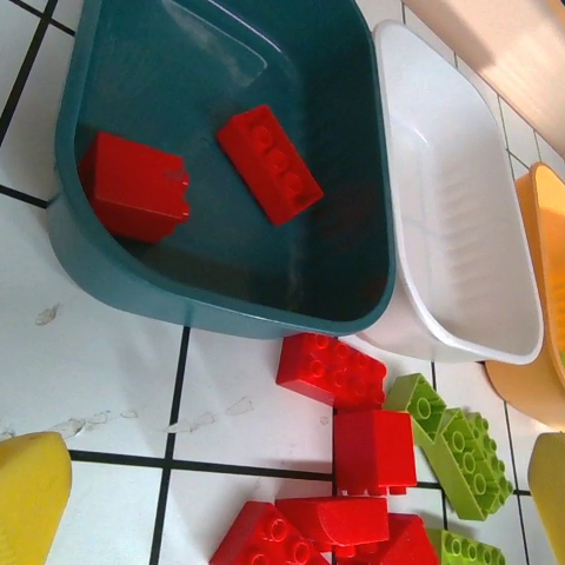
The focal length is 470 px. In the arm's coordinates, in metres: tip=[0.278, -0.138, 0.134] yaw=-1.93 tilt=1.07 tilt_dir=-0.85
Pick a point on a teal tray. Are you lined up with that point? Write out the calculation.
Teal tray: at (128, 277)
Going straight down, the gripper lands at: (89, 473)
Gap right in the image ≈ -0.018 m (measured in the arm's xy plane; from this camera angle, the point appears right of the landing spot)
Gap up in the image ≈ 0.056 m
Image right, in the arm's axes = (cos(yaw), sin(yaw)) = (cos(-1.93), sin(-1.93)) = (-0.352, -0.936)
Image up, in the arm's axes = (-sin(yaw), cos(yaw)) = (0.936, -0.352)
Move = gap right * image right + gap up * image up = -0.018 * (-0.352, -0.936) + 0.056 * (0.936, -0.352) = (0.059, -0.003) m
New position = tip + move = (0.278, -0.138) + (0.059, -0.003) = (0.337, -0.141) m
Distance to move = sqrt(0.059^2 + (-0.003)^2) = 0.059 m
Lined up (within 0.02 m)? 0.059 >= 0.02, so no
